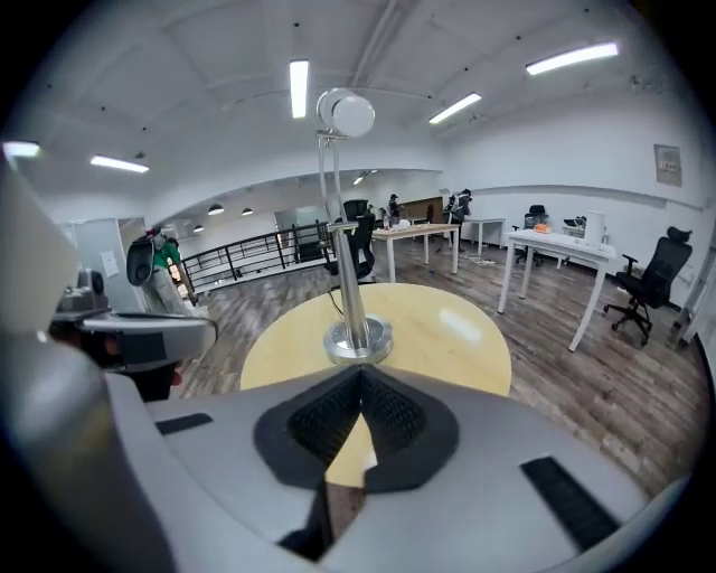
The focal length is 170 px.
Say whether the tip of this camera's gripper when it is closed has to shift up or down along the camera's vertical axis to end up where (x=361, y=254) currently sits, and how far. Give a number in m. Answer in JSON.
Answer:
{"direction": "up", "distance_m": 0.371}

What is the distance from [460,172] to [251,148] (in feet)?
17.041

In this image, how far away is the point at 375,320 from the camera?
37.7cm

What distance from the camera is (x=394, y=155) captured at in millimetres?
3715

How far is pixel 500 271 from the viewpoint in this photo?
2250 millimetres

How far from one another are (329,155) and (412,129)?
7.780 ft

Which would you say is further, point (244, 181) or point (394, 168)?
point (394, 168)

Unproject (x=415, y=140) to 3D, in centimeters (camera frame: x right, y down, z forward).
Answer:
(151.5, -386.1, 366.7)

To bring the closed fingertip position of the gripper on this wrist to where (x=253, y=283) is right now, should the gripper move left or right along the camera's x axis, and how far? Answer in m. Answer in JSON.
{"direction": "left", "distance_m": 2.407}

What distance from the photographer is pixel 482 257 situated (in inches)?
115.71

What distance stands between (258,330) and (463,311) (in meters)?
1.979

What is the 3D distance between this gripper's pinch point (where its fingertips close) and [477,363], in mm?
274

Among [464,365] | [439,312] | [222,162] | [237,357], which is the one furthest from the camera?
[222,162]

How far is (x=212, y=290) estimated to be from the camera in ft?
11.606

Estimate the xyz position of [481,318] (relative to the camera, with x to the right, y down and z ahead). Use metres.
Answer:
(0.294, 0.086, 0.353)

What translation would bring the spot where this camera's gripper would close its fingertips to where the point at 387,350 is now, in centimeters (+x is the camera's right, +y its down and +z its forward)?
(6.2, 8.0, 20.8)

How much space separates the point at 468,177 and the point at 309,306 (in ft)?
16.658

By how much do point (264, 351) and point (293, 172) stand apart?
162.46 inches

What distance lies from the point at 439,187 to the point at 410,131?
1.881 meters

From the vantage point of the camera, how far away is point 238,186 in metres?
3.018

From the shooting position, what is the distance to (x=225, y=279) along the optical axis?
12.699 feet

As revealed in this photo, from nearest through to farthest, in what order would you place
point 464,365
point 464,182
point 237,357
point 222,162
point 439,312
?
point 464,365 → point 439,312 → point 237,357 → point 222,162 → point 464,182

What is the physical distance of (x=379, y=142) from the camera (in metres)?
3.517

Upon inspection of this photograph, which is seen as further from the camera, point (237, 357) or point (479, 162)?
point (479, 162)

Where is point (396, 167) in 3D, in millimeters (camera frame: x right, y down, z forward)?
(957, -2999, 3846)

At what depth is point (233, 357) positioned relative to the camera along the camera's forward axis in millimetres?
1316

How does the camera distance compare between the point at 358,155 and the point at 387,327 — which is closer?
the point at 387,327
